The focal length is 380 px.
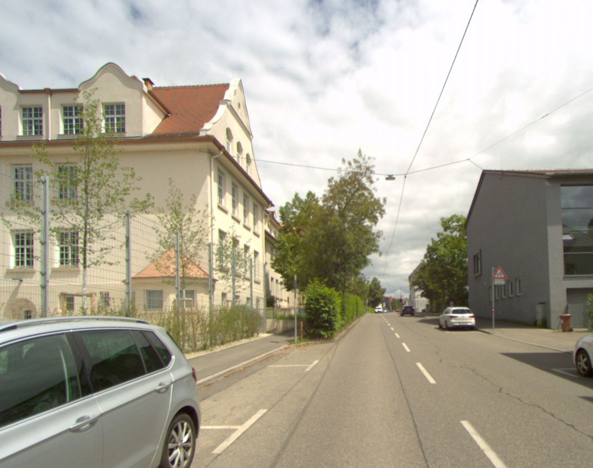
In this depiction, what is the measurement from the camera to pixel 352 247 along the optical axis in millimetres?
21028

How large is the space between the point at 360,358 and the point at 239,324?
22.2 feet

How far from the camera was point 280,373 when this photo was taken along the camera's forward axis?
409 inches

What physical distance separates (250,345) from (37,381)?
14556mm

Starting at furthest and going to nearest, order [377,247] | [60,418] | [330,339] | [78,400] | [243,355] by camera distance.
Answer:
1. [377,247]
2. [330,339]
3. [243,355]
4. [78,400]
5. [60,418]

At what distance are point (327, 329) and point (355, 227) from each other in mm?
6733

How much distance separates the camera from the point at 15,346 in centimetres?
298

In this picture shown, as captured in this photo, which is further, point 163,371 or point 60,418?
point 163,371

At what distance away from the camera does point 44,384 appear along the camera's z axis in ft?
8.81

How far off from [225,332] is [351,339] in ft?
21.7

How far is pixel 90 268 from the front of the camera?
10.4 metres

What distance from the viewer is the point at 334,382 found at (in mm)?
8683

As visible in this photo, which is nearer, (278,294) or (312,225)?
(312,225)

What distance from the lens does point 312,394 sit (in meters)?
7.59

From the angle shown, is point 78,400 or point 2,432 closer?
point 2,432

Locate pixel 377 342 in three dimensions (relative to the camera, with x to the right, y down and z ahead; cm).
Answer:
(367, 493, 1696)

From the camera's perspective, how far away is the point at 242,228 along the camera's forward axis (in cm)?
3035

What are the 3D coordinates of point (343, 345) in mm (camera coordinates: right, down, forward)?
(2021, 4882, 16566)

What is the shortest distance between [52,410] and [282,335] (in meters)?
19.8

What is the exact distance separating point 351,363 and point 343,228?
31.5 feet

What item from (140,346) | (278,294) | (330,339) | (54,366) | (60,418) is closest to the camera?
(60,418)

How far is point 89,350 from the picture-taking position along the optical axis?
3.19 meters

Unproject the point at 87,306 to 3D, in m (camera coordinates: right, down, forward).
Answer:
(-4.79, 1.74, 9.86)
